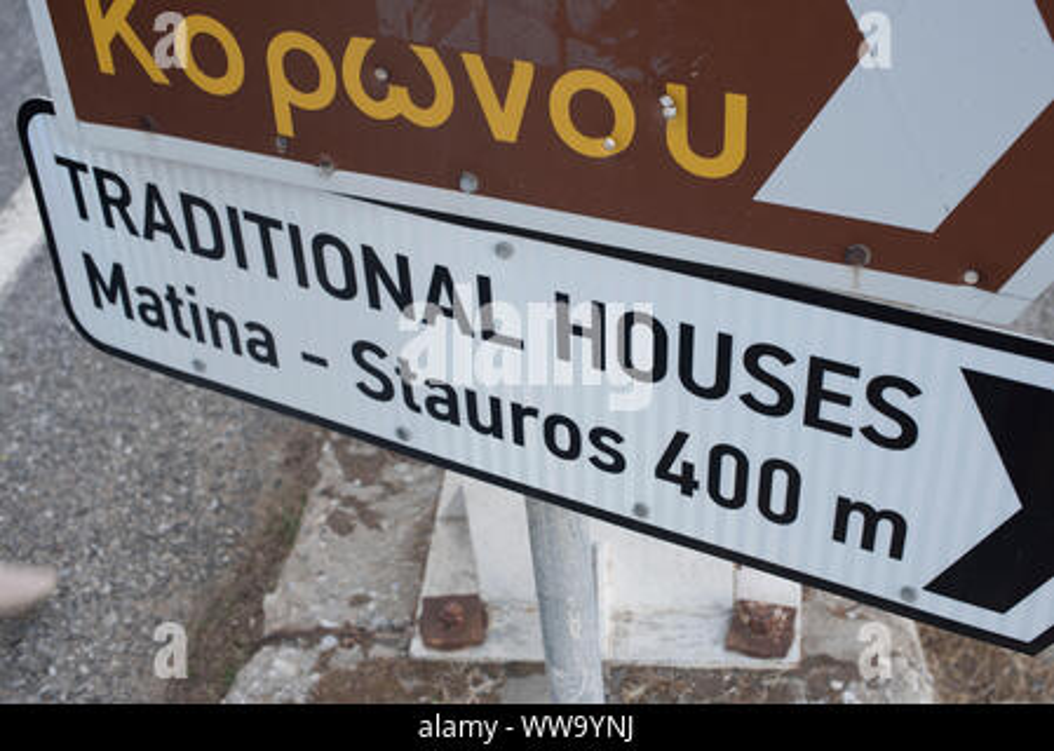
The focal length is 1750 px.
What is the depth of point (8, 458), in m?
2.221
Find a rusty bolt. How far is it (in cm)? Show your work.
Pixel: (451, 623)
Endpoints: (421, 623), (484, 620)
Size in pixels = √((484 − 421)² + (623 − 620)²) = 63 px
True size ≈ 6.9 cm
Distance from the camera = focal length × true size ÷ size in pixels = 1750 × 6.9 ÷ 63 = 191.7 cm
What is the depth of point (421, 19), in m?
1.143
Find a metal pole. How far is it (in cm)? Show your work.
Pixel: (566, 604)
Endpoints: (552, 505), (580, 702)
Size in pixels = √((580 − 552)² + (702 − 505)²) = 199 px
True size ≈ 15.5 cm
Distance from the camera = focal length × true size ÷ size in pixels = 1750 × 15.5 ÷ 199 = 136.3 cm
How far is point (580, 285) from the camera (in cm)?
118.9
